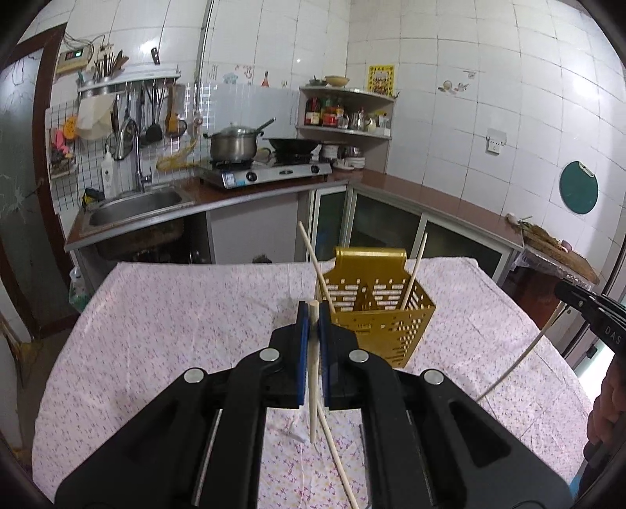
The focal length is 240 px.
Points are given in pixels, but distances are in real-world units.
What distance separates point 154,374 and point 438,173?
1.91m

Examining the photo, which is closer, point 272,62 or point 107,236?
point 107,236

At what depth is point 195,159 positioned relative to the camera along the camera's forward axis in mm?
1288

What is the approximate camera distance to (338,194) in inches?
58.29

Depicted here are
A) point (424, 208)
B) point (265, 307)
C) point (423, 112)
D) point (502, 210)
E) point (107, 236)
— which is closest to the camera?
point (265, 307)

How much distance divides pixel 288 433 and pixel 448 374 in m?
0.27

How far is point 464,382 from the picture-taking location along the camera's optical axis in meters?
0.30

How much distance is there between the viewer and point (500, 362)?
324mm

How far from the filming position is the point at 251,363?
0.07 m

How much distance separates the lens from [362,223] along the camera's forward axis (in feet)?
5.15

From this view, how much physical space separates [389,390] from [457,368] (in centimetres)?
38.6

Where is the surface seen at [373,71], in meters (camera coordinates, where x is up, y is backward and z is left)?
(1.536, -1.606, -0.517)

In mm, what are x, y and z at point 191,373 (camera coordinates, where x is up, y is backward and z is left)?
(-41, -66, 40)

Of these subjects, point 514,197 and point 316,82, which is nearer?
point 514,197

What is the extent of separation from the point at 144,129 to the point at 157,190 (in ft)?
1.11

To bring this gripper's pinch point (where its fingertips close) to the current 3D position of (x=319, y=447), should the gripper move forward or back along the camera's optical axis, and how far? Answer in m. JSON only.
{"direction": "forward", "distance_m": 0.090}

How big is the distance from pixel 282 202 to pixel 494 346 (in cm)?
113.7

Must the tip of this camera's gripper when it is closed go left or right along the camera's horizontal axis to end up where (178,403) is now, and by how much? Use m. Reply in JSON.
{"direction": "left", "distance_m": 0.040}

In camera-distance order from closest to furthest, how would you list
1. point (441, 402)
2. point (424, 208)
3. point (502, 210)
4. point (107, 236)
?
point (441, 402) < point (107, 236) < point (424, 208) < point (502, 210)

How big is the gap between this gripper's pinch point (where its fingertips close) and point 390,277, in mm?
243

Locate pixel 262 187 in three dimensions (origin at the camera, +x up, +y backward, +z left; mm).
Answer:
(302, -1117, 242)

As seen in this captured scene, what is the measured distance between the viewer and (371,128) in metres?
1.65

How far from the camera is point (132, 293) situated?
39.9 centimetres

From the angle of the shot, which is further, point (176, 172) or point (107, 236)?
point (176, 172)

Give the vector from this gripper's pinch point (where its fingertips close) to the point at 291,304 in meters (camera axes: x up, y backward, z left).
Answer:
(-0.068, -0.320, 0.040)

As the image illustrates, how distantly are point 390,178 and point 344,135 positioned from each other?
1.954ft

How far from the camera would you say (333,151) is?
187.6 cm
